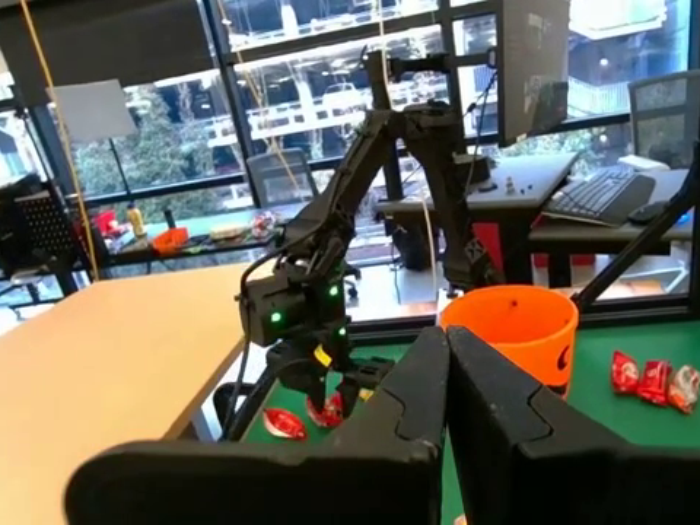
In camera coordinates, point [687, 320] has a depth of 73 centimeters.
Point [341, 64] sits 322 centimeters from the camera.
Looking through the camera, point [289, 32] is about 320 centimeters away.
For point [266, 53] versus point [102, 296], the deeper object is point [266, 53].
